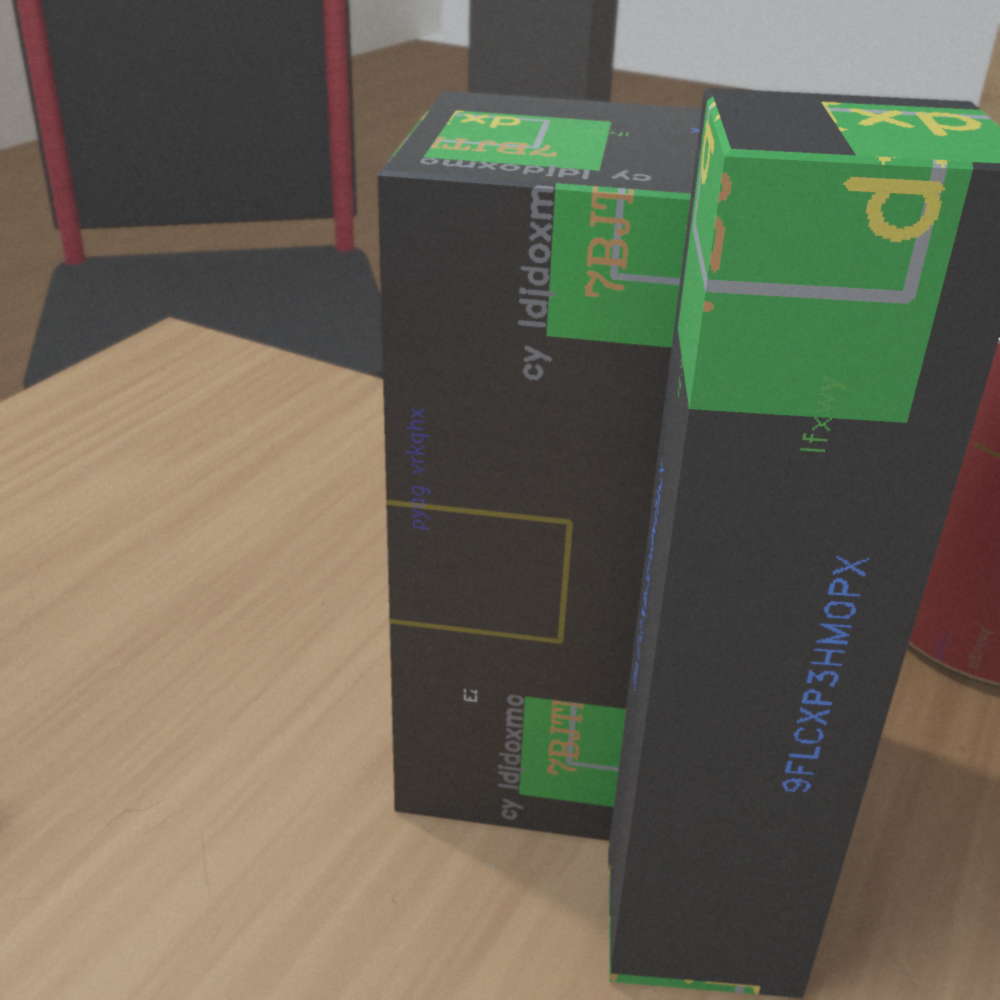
[request] The box at (794,513) is how far from the camera (cm)?
[reply] 18.2 centimetres.
[request] Pixel (697,185) is how far from the camera (cm)?
[reply] 18.3 centimetres.
[request] Pixel (467,333) is how far from the camera (cm)?
[reply] 21.6 centimetres.
[request] Pixel (972,476) is how far from the camera (cm)?
[reply] 31.2 centimetres.
[request] Pixel (540,549) is how far from the camera (cm)?
[reply] 24.0 centimetres.
[request] Pixel (579,426) is how far from the camera (cm)?
[reply] 22.3 centimetres.
[request] Which of pixel (549,546) and pixel (851,250) is at the front, depth-wise?
[reply] Pixel (851,250).
[request] how far pixel (540,549) from the box at (794,513)
(Unit: cm)
[reply] 7.0 centimetres.
